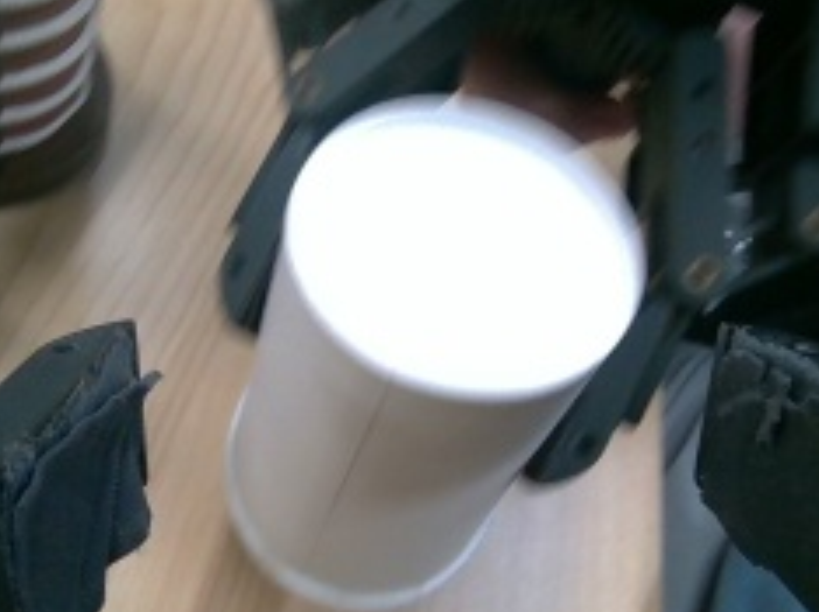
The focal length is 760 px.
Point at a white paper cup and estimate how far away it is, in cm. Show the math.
Position in the image: (456, 285)
Edge pixels: (281, 260), (542, 443)
Span in pixels = √((542 − 281)² + (443 − 260)²) = 319 px
True span ≈ 5.0 cm
Distance from the camera = focal length × true span / span in pixels = 760 × 5.0 / 319 = 11.9 cm
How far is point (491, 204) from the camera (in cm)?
12.0
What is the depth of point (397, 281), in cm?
11.0
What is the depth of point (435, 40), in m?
0.144
